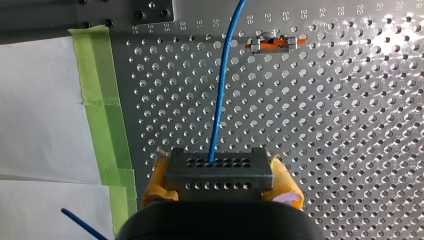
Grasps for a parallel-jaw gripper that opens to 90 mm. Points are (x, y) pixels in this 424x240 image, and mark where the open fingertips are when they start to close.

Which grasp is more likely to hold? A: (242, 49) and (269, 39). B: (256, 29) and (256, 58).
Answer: B

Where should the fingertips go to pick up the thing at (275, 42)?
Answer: [[273, 22], [273, 66]]

